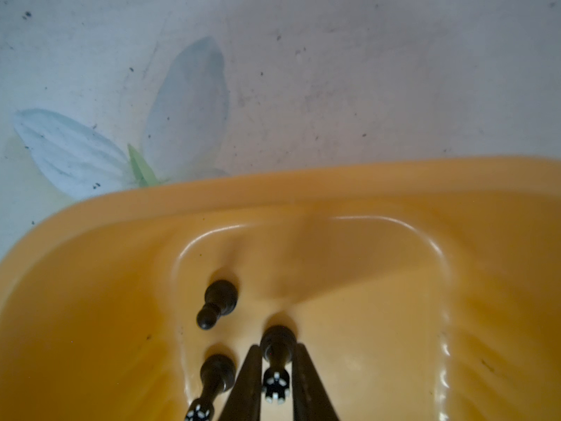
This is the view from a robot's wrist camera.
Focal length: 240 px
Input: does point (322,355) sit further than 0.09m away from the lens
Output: Yes.
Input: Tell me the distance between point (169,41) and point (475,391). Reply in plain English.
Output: Estimated: 0.195m.
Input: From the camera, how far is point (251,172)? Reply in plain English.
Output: Depth: 0.109m.
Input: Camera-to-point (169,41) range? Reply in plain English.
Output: It's 0.105m away.
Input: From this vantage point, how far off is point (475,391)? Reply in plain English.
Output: Its depth is about 0.100m.
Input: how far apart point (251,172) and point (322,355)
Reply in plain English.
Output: approx 0.090m
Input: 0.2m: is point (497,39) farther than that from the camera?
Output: No.
